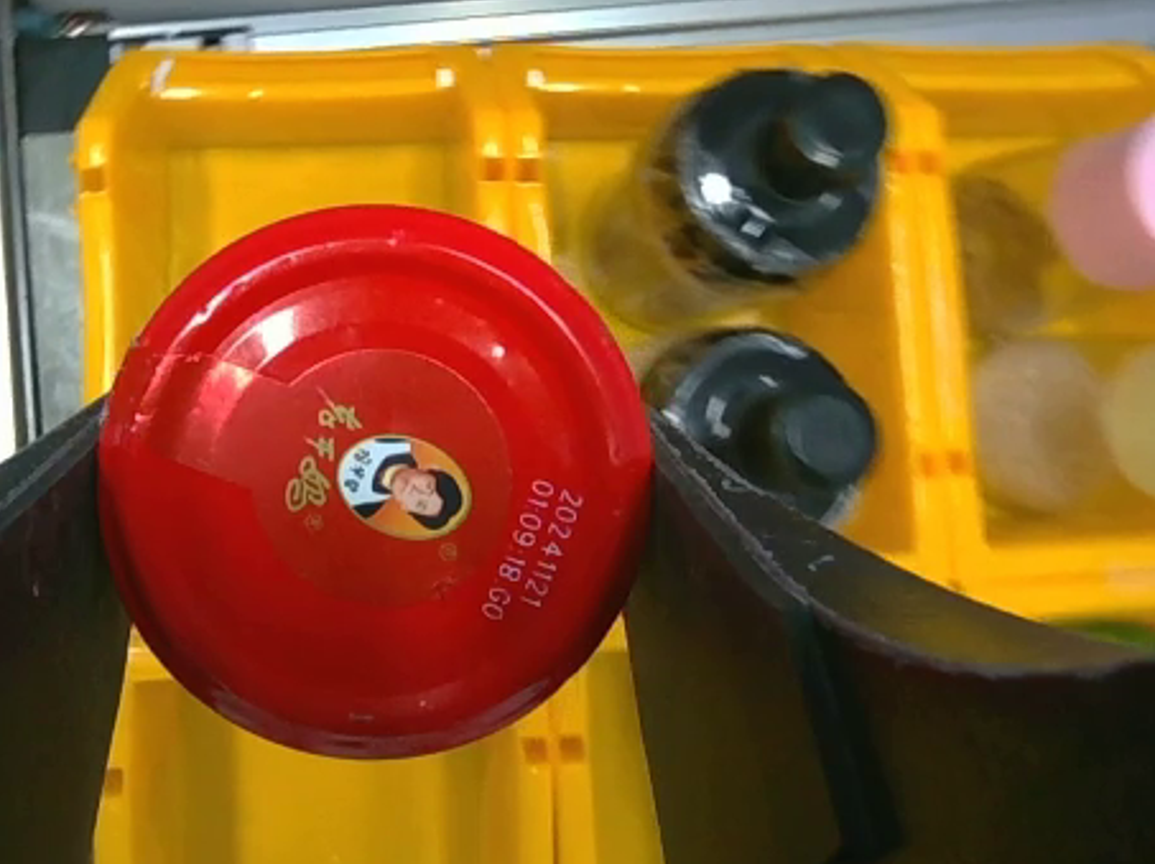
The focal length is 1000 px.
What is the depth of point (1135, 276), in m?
0.280
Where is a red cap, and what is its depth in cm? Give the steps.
Location: (376, 442)
Endpoints: (374, 207), (374, 755)
Size in the image = 755 - 207 = 548 px
Actual size ~ 6.4 cm
Distance from the camera = focal length * actual size / size in the image = 1000 * 6.4 / 548 = 11.7 cm
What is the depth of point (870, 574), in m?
0.084
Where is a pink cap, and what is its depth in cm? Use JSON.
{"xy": [1153, 200], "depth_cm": 26.5}
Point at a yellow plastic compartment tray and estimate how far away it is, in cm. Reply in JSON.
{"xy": [207, 149], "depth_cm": 35.2}
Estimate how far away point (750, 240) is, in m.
0.251
